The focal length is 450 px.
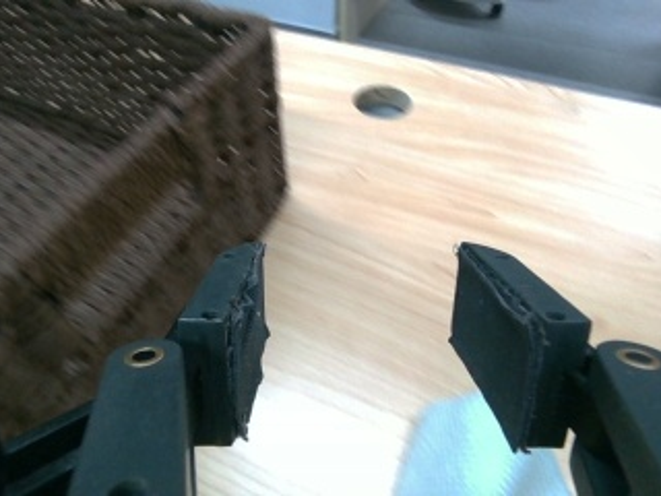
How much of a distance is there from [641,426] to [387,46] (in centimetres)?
177.2

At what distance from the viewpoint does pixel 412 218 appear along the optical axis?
30.5 cm

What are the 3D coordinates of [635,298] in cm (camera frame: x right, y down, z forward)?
(17.9, 3.0, 26.6)

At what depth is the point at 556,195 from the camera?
0.319 m

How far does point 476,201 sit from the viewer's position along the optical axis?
315mm

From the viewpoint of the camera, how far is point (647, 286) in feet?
0.891

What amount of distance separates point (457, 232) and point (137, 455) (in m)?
0.272

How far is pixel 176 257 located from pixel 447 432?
15.6 centimetres

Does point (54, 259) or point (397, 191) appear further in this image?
point (397, 191)

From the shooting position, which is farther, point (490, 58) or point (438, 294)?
point (490, 58)

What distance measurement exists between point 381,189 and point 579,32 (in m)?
1.812

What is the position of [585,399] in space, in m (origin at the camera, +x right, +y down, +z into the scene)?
(0.038, 0.023, 0.068)

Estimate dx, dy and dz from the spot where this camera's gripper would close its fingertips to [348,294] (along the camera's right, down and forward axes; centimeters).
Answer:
(0.4, 2.1, 15.5)

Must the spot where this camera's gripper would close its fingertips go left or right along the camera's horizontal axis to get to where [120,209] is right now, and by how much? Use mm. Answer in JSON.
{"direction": "left", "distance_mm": 89}

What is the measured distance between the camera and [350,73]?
1.376ft

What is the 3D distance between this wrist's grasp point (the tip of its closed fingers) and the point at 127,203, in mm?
111

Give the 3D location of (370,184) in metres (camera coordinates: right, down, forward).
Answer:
(0.029, -0.046, 0.325)

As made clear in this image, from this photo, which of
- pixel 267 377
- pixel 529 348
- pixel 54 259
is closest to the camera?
pixel 529 348

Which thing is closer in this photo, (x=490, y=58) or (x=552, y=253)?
(x=552, y=253)

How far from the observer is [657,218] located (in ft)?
1.001

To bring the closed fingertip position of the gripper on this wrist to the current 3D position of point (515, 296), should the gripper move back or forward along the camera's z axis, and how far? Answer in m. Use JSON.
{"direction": "back", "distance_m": 0.033}

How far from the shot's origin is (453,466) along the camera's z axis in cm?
20.8

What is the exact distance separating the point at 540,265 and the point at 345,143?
0.168m

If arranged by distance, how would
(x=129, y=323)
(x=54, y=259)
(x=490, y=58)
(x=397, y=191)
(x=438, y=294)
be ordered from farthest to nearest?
(x=490, y=58) → (x=397, y=191) → (x=438, y=294) → (x=129, y=323) → (x=54, y=259)

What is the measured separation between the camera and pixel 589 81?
1492 mm

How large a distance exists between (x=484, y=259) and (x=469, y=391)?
0.162 m

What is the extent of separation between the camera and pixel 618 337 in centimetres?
25.1
